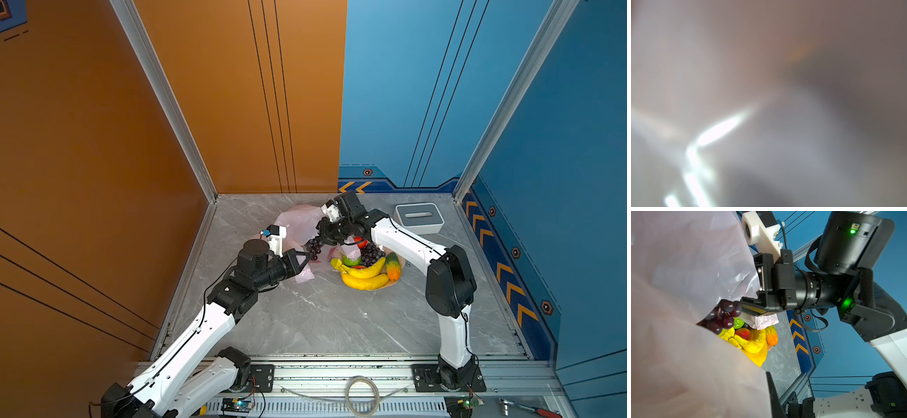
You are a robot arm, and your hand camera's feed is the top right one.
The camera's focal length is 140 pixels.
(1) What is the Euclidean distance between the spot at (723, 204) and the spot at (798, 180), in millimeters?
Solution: about 74 millimeters
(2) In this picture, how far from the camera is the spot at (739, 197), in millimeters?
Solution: about 71 millimeters
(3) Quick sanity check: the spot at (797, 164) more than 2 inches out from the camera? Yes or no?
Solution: yes
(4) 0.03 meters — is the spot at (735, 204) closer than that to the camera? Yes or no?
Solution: no
